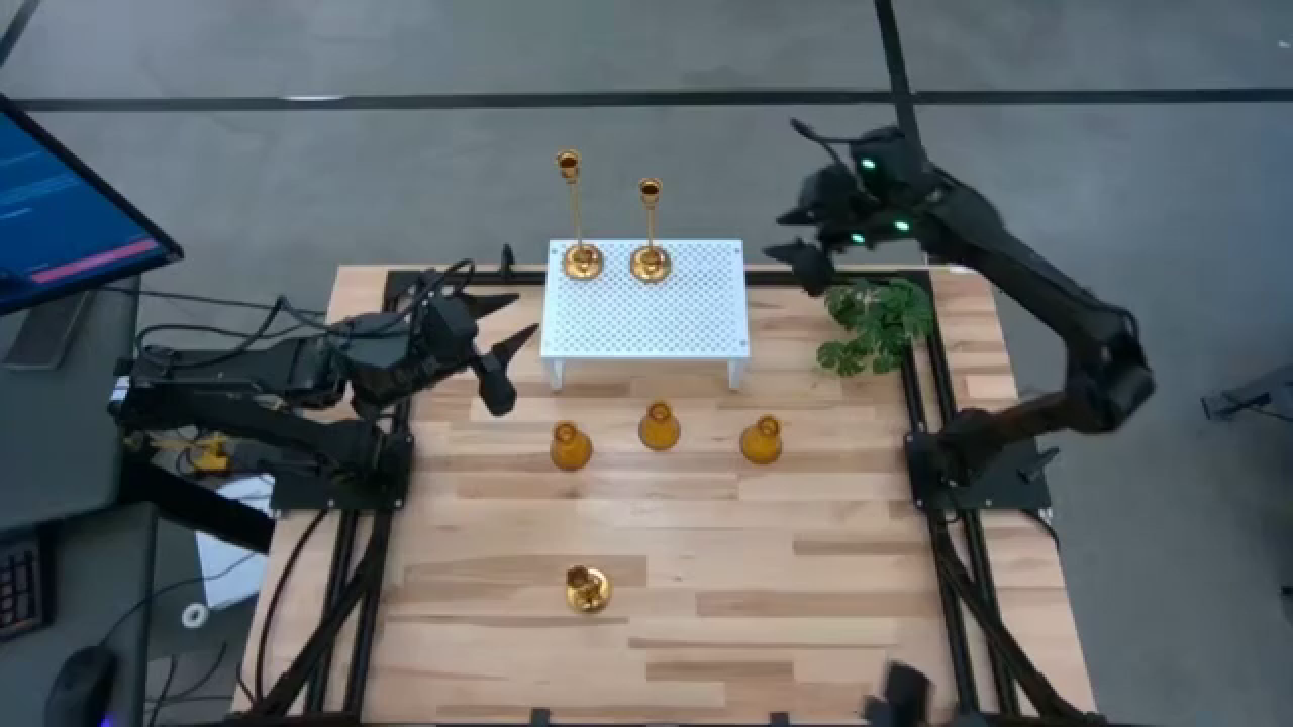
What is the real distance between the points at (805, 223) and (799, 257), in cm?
11.9
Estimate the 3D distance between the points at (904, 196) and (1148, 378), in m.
0.31
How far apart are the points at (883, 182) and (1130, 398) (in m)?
0.34
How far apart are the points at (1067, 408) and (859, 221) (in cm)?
31.2
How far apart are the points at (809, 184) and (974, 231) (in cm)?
20.0
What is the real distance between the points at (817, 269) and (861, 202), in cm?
9.8
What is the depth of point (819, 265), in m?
0.80
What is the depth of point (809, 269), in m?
0.79
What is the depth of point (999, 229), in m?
0.69
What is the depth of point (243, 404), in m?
0.85
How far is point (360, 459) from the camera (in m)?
0.90
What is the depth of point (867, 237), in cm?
79.4
